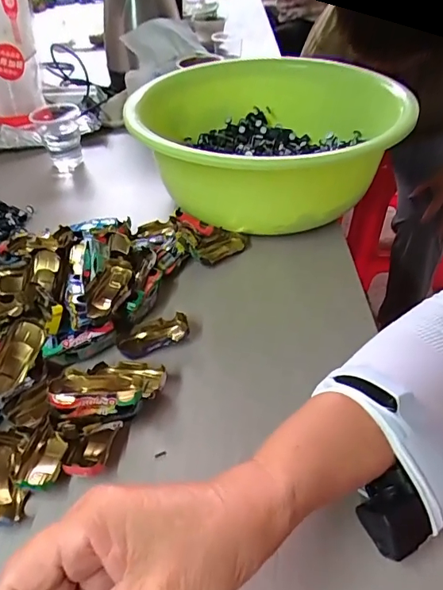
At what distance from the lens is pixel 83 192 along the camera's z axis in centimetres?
68.9

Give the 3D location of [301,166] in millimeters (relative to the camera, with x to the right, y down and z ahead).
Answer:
(71, -114, 410)

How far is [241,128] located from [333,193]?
23.1 centimetres

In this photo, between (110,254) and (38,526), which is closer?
(38,526)

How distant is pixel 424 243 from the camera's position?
1.05 meters

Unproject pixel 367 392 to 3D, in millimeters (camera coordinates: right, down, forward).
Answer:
(87, 58, 276)

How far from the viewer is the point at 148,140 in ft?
1.53

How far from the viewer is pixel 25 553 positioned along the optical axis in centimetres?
19.2

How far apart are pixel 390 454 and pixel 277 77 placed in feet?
1.75

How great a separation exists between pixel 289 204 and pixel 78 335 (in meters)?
0.23

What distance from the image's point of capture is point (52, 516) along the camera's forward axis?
11.93 inches

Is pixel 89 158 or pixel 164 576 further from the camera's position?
pixel 89 158

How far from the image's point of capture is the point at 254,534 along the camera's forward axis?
207 millimetres

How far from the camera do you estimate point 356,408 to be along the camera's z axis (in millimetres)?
270

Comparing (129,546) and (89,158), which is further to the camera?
(89,158)

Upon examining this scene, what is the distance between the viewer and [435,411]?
0.28 m

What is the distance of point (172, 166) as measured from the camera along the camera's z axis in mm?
458

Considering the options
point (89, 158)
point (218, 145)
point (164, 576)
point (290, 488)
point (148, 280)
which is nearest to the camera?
point (164, 576)

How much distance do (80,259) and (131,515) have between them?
0.923ft

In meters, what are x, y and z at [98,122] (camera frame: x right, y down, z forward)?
(-0.198, -0.279, 0.747)

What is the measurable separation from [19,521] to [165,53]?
2.310ft

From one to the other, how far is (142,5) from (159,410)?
0.85 metres

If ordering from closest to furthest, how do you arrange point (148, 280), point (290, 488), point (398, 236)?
point (290, 488) < point (148, 280) < point (398, 236)
